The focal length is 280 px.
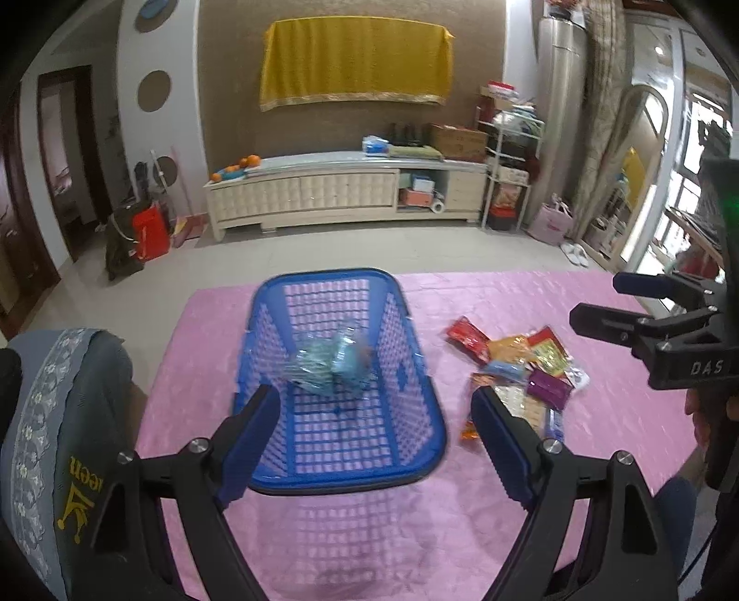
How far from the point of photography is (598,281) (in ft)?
1.99

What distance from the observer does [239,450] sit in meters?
0.07

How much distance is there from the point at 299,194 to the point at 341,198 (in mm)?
237

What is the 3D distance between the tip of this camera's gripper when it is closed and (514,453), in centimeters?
7.4

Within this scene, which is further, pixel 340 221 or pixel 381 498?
pixel 340 221

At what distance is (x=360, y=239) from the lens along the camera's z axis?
1.53 meters

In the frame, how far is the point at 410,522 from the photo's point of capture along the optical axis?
0.24 m

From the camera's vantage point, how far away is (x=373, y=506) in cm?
25.7

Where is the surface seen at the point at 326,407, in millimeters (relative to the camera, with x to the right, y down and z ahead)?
(-63, 126, 351)

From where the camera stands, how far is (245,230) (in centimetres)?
161.0

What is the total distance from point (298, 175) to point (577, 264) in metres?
1.80

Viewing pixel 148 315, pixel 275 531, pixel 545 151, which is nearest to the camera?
pixel 275 531

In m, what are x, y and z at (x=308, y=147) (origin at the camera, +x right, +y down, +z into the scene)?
(-0.423, -1.051, 1.581)

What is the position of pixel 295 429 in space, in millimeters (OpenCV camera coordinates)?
(-98, 150, 324)

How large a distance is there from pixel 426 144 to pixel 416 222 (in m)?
0.54

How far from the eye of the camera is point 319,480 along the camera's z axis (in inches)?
6.79

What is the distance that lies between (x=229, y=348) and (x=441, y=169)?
59.40 inches

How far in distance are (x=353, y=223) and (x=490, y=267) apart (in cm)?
84.7

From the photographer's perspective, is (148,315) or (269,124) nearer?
(148,315)

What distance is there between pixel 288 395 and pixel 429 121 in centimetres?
186.7

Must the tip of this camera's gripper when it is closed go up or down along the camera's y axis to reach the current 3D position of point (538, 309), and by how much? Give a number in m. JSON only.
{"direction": "up", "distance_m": 0.036}

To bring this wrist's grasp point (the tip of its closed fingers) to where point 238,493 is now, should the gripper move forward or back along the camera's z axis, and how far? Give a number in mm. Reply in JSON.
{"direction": "back", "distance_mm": 64}

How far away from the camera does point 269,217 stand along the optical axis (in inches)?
59.33

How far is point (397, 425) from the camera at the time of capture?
12.44 inches

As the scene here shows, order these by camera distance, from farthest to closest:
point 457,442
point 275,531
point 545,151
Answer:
1. point 545,151
2. point 457,442
3. point 275,531

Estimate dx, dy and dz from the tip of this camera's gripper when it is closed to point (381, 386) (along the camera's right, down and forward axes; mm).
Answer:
(10, 69, 247)

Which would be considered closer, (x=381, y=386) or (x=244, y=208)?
(x=381, y=386)
